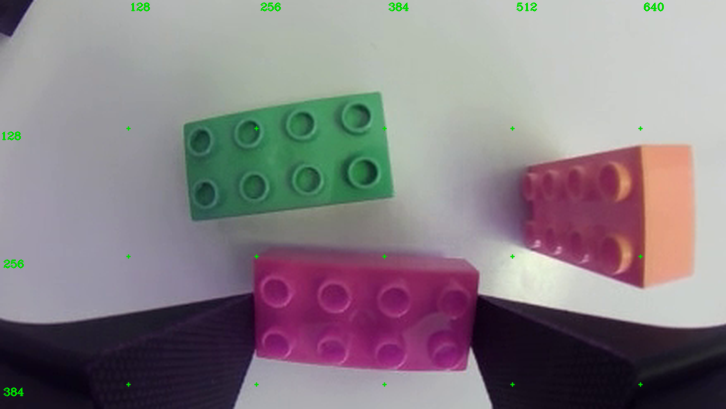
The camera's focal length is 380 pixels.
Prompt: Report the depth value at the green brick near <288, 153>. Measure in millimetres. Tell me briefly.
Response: Estimated at 107 mm.

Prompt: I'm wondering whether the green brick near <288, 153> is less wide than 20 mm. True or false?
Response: False.

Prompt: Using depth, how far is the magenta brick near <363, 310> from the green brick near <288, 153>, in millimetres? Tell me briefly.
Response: Around 50 mm, point to point.

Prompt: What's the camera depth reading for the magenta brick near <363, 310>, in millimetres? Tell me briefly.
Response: That's 103 mm.

